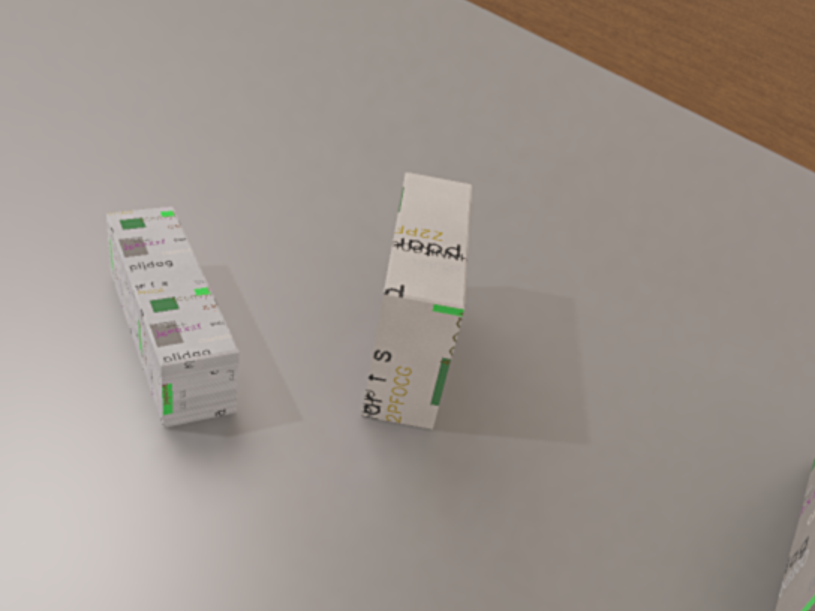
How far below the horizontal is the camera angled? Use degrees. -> 38°.
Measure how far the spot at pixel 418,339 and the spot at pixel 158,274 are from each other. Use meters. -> 0.101m.
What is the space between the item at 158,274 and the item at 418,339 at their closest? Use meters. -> 0.046m.
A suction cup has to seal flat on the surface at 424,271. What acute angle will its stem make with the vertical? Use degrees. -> 0°.
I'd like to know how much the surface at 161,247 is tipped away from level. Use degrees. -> 0°.
